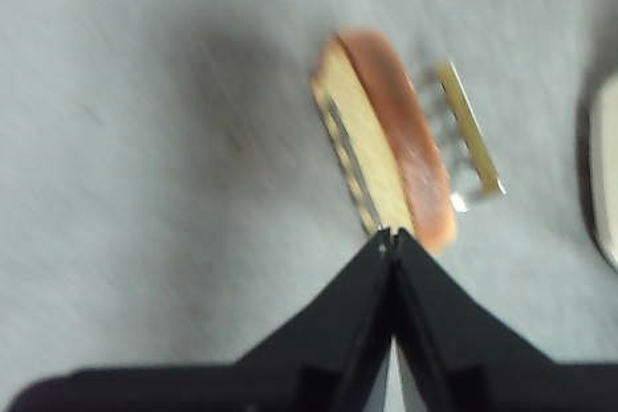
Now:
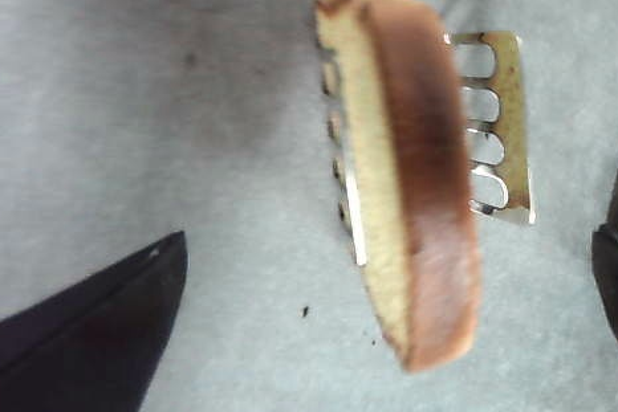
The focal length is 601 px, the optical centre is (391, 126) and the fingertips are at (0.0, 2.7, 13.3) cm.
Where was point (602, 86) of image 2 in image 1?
[541, 106]
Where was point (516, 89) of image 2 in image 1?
[463, 101]
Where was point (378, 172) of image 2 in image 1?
[370, 130]
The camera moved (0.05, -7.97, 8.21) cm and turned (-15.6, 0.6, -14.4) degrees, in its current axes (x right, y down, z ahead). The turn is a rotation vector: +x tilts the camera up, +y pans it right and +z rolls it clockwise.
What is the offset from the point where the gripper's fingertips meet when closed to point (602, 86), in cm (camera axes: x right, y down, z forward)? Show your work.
Same point in image 1: (541, 106)
Lens distortion: small
Without the rotation = (541, 106) rotated by (15.6, -0.6, 14.4) degrees = (561, -22)
Shift in y = -22 − 86 = -108 px
Pixels from centre = -22 − 126 = -148 px
Depth = (focal length × move down − pixels from centre × move ahead) ÷ shift = (601 × (-7.97) − (-148) × 8.21) ÷ (-108) = (-4789.97 − (-1215.08)) ÷ (-108) = -3574.89 ÷ (-108) = 33.1 cm
Right of the camera = (x − centre x) × depth ÷ focal length = (602 − 391) × 33.1 ÷ 601 = 11.6 cm
Down from the camera = (y − centre y) × depth ÷ focal length = (86 − 126) × 33.1 ÷ 601 = -2.2 cm
From the fingertips = (right, down, depth) − fingertips = (11.6, -2.2, 33.1) − (0.0, 2.7, 13.3) = (11.6, -4.9, 19.8) cm
Between the fingers? no
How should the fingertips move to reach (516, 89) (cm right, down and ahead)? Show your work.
Same point in image 1: (463, 101)
Lens distortion: small
Without the rotation = (463, 101) rotated by (15.6, -0.6, 14.4) degrees = (485, -48)
Shift in y = -48 − 89 = -137 px
Pixels from centre = -48 − 126 = -174 px
Depth = (focal length × move down − pixels from centre × move ahead) ÷ shift = (601 × (-7.97) − (-174) × 8.21) ÷ (-137) = (-4789.97 − (-1428.54)) ÷ (-137) = -3361.43 ÷ (-137) = 24.5 cm
Right of the camera = (x − centre x) × depth ÷ focal length = (516 − 391) × 24.5 ÷ 601 = 5.1 cm
Down from the camera = (y − centre y) × depth ÷ focal length = (89 − 126) × 24.5 ÷ 601 = -1.5 cm
From the fingertips = (right, down, depth) − fingertips = (5.1, -1.5, 24.5) − (0.0, 2.7, 13.3) = (5.1, -4.2, 11.2) cm
Between the fingers? no
